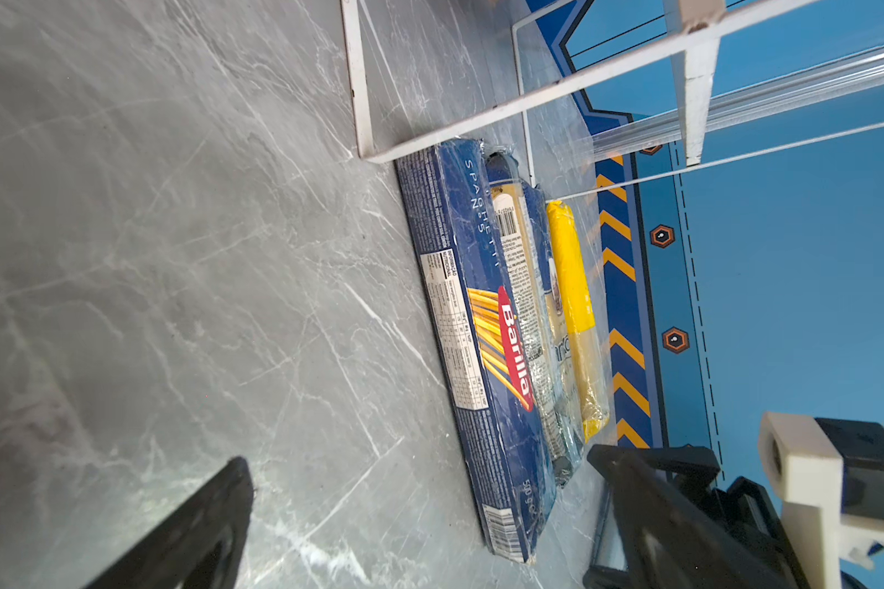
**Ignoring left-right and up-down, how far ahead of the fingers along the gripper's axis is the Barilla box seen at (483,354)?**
12.3 centimetres

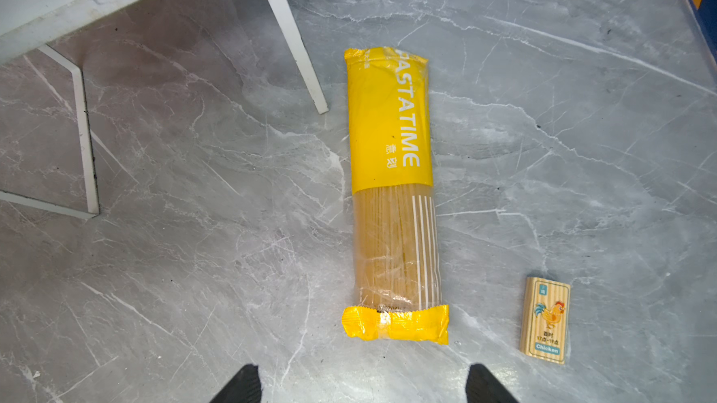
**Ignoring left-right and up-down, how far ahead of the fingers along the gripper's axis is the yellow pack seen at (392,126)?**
20.6 centimetres

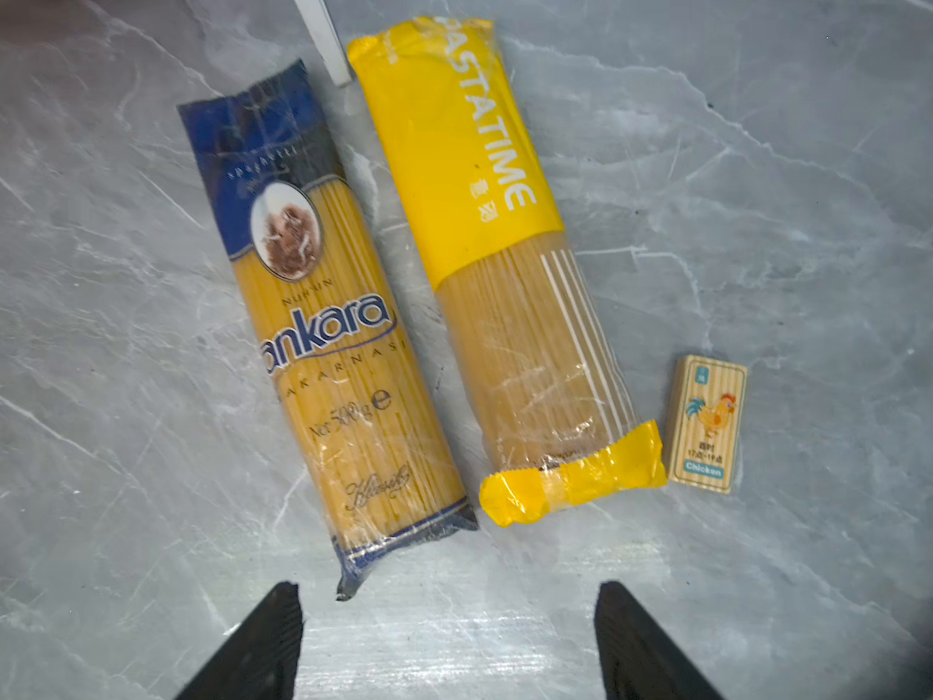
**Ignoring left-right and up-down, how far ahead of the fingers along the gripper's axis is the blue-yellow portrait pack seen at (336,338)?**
14.0 centimetres

